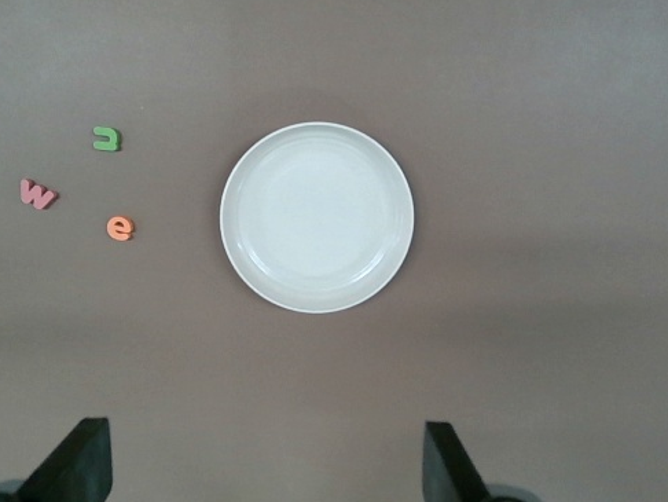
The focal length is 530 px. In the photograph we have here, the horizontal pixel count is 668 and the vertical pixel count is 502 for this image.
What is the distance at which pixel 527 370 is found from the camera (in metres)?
0.621

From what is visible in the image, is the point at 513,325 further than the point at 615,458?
No

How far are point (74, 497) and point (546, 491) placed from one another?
666 millimetres

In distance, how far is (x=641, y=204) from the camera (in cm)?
58.1

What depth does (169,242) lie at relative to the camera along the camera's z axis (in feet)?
1.859

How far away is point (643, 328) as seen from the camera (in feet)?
2.015

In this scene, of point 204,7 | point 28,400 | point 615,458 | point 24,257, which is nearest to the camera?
point 204,7

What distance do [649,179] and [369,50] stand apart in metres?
0.327

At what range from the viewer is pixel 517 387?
0.625 m

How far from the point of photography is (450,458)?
0.420 ft

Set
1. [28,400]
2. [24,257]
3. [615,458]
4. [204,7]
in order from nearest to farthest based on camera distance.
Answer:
[204,7]
[24,257]
[28,400]
[615,458]

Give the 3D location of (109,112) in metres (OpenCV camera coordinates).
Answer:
(-0.231, -0.143, 0.531)

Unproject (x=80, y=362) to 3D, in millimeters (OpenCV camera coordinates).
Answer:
(-290, 127, 595)

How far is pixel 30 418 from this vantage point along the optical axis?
609 millimetres

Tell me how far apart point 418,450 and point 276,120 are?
414mm

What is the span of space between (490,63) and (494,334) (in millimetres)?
292

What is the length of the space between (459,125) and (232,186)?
241 millimetres

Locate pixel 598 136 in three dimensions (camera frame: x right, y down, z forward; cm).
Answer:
(27.4, -11.9, 56.1)

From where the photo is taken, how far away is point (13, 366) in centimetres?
59.2

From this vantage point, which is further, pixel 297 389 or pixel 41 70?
pixel 297 389

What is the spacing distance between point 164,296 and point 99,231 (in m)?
0.098

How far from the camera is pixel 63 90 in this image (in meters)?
0.523

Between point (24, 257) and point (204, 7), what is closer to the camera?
point (204, 7)
